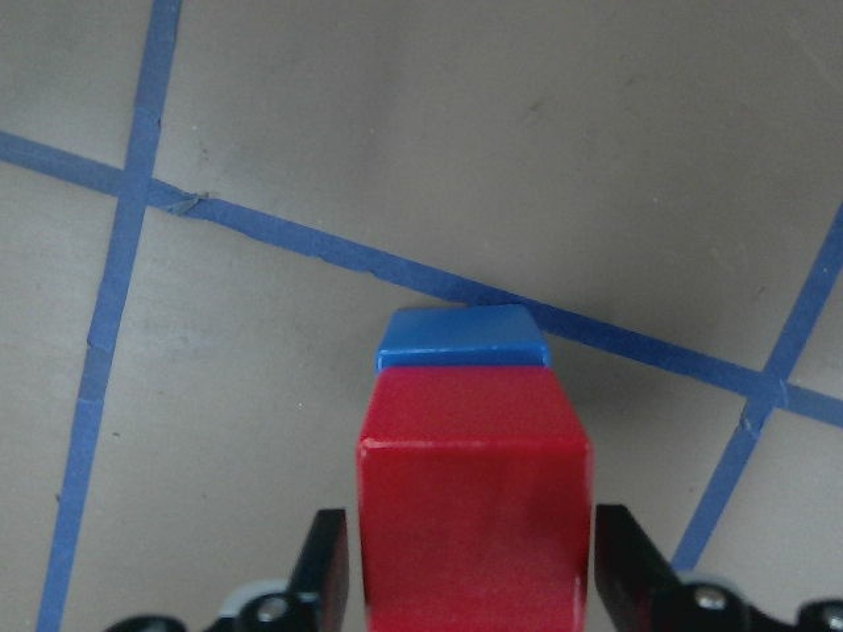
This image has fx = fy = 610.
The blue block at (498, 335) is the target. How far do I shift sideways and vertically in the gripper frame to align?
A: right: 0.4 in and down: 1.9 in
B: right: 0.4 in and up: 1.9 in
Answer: B
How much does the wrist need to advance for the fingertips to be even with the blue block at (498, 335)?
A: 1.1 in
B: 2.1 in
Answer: A
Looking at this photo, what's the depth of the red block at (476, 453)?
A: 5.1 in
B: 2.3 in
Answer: A
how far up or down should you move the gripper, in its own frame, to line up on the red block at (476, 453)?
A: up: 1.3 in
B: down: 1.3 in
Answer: A
